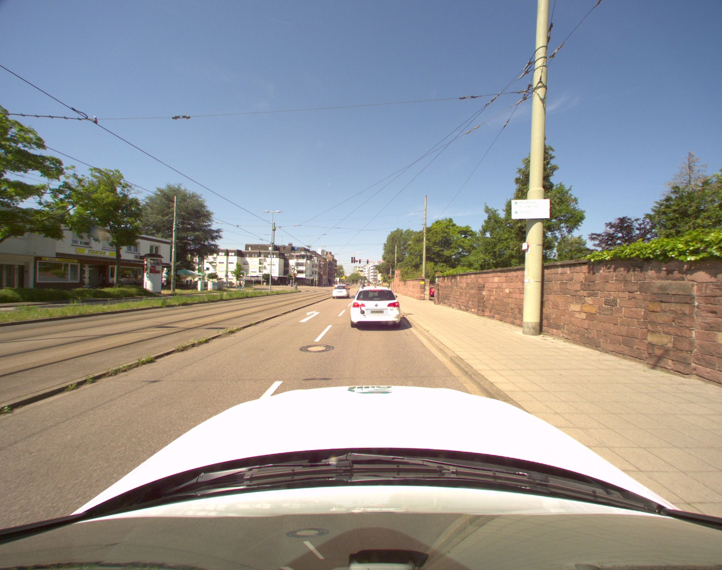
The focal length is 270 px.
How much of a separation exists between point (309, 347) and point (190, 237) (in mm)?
56011

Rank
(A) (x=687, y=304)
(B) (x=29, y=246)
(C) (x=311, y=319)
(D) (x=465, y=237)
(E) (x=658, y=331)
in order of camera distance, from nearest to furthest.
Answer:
(A) (x=687, y=304)
(E) (x=658, y=331)
(C) (x=311, y=319)
(B) (x=29, y=246)
(D) (x=465, y=237)

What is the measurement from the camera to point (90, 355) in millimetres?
5664

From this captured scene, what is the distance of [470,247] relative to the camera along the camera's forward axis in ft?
159

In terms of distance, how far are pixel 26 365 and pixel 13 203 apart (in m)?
18.4

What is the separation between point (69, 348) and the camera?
6149 mm

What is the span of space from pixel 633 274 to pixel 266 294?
30.1m

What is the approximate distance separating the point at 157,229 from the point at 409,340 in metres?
55.8

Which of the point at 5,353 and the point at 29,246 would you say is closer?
the point at 5,353

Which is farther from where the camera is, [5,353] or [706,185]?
[706,185]

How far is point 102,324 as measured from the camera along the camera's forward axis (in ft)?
30.8

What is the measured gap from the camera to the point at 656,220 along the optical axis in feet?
63.3

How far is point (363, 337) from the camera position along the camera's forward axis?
763 centimetres

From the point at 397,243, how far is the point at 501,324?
50.6 meters

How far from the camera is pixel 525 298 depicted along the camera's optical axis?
7908 mm

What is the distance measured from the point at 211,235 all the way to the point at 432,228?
4279 centimetres

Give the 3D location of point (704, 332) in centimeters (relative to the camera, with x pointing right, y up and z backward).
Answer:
(489, -70, -390)

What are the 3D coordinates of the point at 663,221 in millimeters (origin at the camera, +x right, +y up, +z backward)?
(21168, 4335, -19203)

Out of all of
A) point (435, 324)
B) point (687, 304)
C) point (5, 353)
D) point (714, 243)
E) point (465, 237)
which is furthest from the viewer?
point (465, 237)

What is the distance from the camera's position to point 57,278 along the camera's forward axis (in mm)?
29067

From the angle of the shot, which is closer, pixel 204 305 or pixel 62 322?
pixel 62 322

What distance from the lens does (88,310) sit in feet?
37.4

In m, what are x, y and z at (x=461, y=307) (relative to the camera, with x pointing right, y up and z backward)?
(5.06, -1.29, -14.40)
